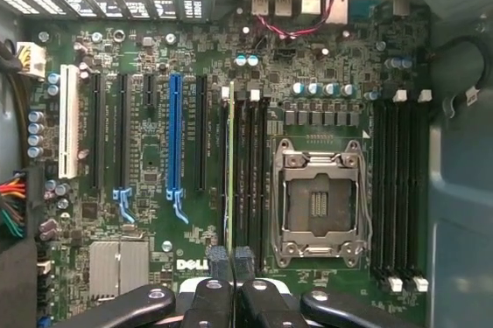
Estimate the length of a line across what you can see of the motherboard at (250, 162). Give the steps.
Actual span: about 31.0 cm
Opposite edges: (37, 162), (424, 162)
Span in pixels = 424 - 37 = 387 px
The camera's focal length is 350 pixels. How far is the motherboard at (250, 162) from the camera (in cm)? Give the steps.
Depth = focal length * actual span / span in pixels = 350 * 31.0 / 387 = 28.0 cm
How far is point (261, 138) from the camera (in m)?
0.273
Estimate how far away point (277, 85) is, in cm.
27.6
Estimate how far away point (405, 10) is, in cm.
25.5
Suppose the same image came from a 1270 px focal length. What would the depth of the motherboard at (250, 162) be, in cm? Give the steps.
Depth = focal length * actual span / span in pixels = 1270 * 31.0 / 387 = 101.7 cm
